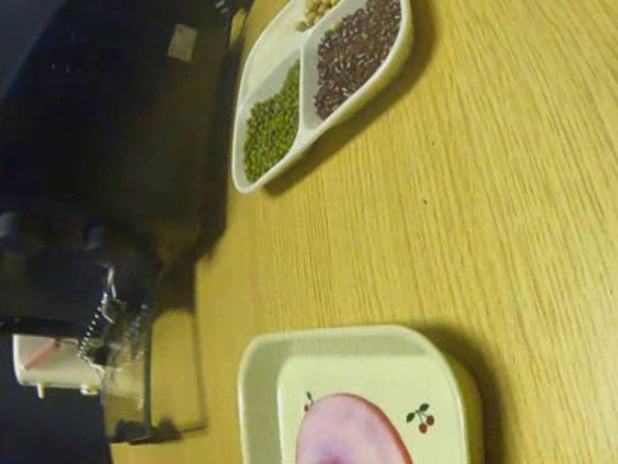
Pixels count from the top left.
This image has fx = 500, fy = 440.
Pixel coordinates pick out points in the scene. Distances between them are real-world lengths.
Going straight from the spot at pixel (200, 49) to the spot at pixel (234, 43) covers seven centimetres.
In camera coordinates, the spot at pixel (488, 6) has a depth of eighteen centimetres.
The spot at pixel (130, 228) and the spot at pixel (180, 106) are twelve centimetres apart.
